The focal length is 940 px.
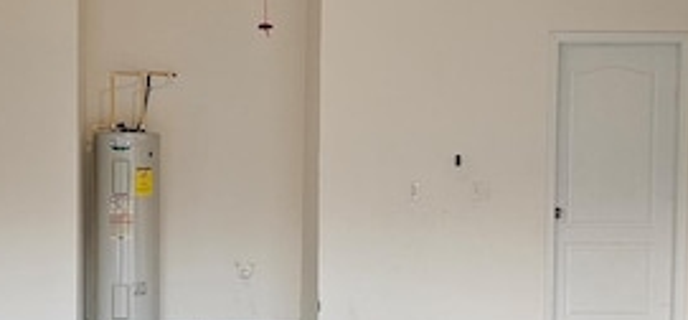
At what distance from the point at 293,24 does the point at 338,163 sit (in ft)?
4.24

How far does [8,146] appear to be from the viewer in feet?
19.1

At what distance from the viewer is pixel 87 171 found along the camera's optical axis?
20.9 ft

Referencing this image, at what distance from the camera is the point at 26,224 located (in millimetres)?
5844

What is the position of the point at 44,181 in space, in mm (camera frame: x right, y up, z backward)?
(-1921, -136, -5850)

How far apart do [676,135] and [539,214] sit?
997 mm

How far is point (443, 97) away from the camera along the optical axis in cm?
601

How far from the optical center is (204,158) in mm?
6574

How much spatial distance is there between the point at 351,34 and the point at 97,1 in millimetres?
1871

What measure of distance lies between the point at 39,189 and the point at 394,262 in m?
2.32

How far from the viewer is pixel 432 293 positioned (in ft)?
19.7

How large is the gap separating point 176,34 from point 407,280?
2.34m

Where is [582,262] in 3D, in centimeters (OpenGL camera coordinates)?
(151, -66, -615)

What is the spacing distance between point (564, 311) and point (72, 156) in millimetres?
3313

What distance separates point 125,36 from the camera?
6.49m

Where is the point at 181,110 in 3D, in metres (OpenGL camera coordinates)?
(-1.15, 0.35, -6.55)

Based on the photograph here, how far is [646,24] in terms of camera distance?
6.12 metres

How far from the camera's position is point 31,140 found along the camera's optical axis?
584 centimetres
